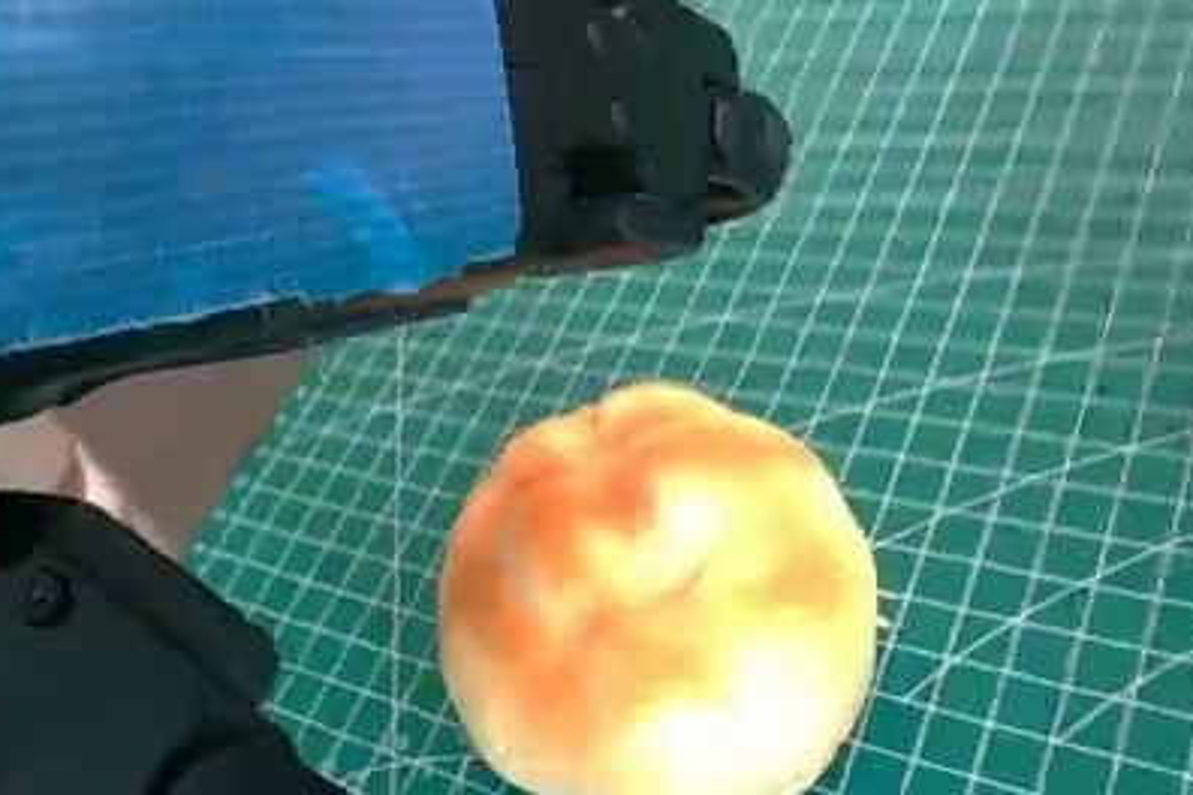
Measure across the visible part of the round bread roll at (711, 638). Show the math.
Physical size ≈ 7.5 cm
Edges: (462, 514), (861, 713)
Size in pixels = √((861 - 462)² + (713 - 514)²) = 446 px
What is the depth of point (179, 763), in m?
0.09
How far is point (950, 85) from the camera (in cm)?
28.2
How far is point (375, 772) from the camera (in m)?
0.23
